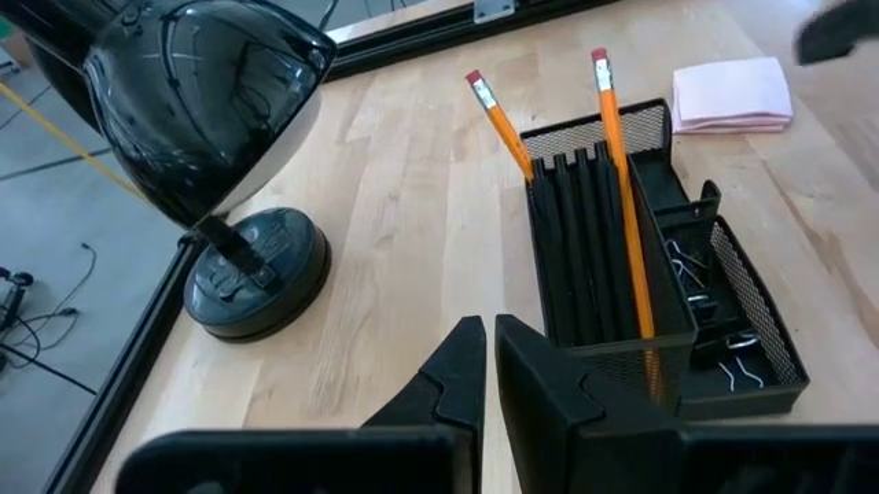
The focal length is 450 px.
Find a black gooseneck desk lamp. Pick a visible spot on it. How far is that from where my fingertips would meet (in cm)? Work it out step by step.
Where the fingertips would meet: at (484, 329), depth ≈ 11.0 cm
Black gooseneck desk lamp: at (202, 70), depth ≈ 20.0 cm
Forward = object depth - fingertip depth = 20.0 - 11.0 = 9.0 cm
Right of the fingertips ≈ -11.9 cm
Down from the fingertips ≈ -10.1 cm
Distance = √(forward² + right² + down²) = √(9.0² + (-11.9)² + (-10.1)²) = 18.0 cm
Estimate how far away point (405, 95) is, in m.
0.53
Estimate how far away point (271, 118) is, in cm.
20.7
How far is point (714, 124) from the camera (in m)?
0.34
